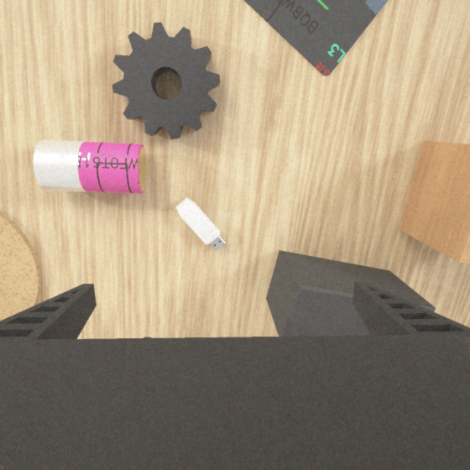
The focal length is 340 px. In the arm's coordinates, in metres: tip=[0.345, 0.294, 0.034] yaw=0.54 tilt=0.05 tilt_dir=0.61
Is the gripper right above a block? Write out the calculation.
Block: pixel (325, 295)
Going straight down, the gripper lands at: (219, 233)
Offset right in the picture ≈ 0.052 m
Offset up in the picture ≈ -0.018 m
Picture right, in the arm's axes = (cos(yaw), sin(yaw)) = (cos(0.54), sin(0.54)) = (0.858, 0.514)
Picture up, in the arm's axes = (-sin(yaw), cos(yaw)) = (-0.514, 0.858)
Move = offset right × picture right + offset up × picture up = 0.052 × (0.858, 0.514) + (-0.018) × (-0.514, 0.858) = (0.054, 0.011) m
New position = tip + move = (0.345, 0.294) + (0.054, 0.011) = (0.399, 0.305) m
Length of the move = √(0.054² + 0.011²) = 0.055 m
Lined up (within 0.02 m)? 0.055 ≥ 0.02, so no
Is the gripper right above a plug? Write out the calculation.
Plug: pixel (200, 223)
Going straight down, the gripper lands at: (219, 233)
Offset right in the picture ≈ -0.011 m
Offset up in the picture ≈ 0.007 m
Picture right, in the arm's axes = (cos(yaw), sin(yaw)) = (cos(0.54), sin(0.54)) = (0.858, 0.514)
Picture up, in the arm's axes = (-sin(yaw), cos(yaw)) = (-0.514, 0.858)
Move = offset right × picture right + offset up × picture up = -0.011 × (0.858, 0.514) + 0.007 × (-0.514, 0.858) = (-0.013, 0.000) m
New position = tip + move = (0.345, 0.294) + (-0.013, 0.000) = (0.332, 0.294) m
Length of the move = √((-0.013)² + 0.000²) = 0.013 m
Lined up (within 0.02 m)? 0.013 < 0.02, so yes
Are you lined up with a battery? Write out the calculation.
Battery: pixel (90, 166)
Going straight down, the gripper lands at: (219, 233)
Offset right in the picture ≈ -0.063 m
Offset up in the picture ≈ 0.043 m
Picture right, in the arm's axes = (cos(yaw), sin(yaw)) = (cos(0.54), sin(0.54)) = (0.858, 0.514)
Picture up, in the arm's axes = (-sin(yaw), cos(yaw)) = (-0.514, 0.858)
Move = offset right × picture right + offset up × picture up = -0.063 × (0.858, 0.514) + 0.043 × (-0.514, 0.858) = (-0.076, 0.005) m
New position = tip + move = (0.345, 0.294) + (-0.076, 0.005) = (0.269, 0.299) m
Length of the move = √((-0.076)² + 0.005²) = 0.076 m
Lined up (within 0.02 m)? 0.076 ≥ 0.02, so no
